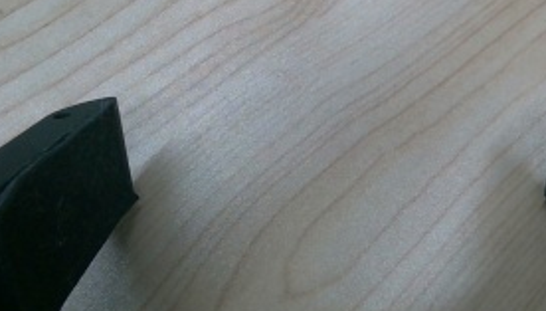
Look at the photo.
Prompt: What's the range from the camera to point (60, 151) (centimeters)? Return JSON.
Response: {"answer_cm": 7.0}

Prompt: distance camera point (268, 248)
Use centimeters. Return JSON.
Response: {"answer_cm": 9.6}

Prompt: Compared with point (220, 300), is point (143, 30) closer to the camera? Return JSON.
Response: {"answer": false}

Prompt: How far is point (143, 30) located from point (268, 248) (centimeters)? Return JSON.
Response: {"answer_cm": 6.6}

